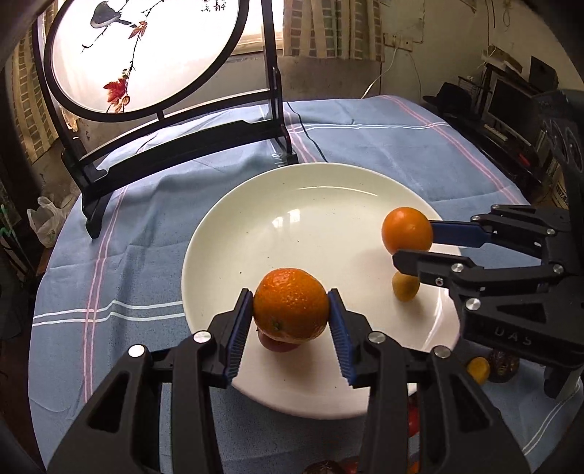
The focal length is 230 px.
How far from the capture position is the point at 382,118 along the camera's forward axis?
431mm

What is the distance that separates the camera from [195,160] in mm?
348

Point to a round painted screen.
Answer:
(146,55)

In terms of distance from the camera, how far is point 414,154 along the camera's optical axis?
0.335 m

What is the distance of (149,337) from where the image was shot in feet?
0.550

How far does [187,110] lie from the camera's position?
25.4 centimetres

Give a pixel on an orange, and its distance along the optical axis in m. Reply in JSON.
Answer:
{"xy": [291, 305], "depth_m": 0.101}

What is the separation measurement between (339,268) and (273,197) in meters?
0.109

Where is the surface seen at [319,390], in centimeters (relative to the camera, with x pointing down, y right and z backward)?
(10.6, 2.2, -13.2)

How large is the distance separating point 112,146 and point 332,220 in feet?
1.102

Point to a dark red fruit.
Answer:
(279, 345)

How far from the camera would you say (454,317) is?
137mm

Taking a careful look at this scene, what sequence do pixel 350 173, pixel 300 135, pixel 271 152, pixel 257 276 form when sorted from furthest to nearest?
pixel 300 135 > pixel 271 152 > pixel 350 173 > pixel 257 276

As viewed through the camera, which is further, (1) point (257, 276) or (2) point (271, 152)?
(2) point (271, 152)

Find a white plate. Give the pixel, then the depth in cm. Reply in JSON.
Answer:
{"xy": [310, 204], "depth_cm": 25.2}

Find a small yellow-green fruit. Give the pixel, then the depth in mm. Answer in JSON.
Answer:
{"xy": [405, 288], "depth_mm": 161}

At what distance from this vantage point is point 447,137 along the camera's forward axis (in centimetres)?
36.7

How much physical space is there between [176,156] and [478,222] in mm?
373

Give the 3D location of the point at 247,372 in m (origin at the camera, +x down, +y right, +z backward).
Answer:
(0.092, -0.029, -0.134)

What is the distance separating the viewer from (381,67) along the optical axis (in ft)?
2.540

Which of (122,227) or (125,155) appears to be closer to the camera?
(122,227)

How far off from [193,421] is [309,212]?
0.227 metres
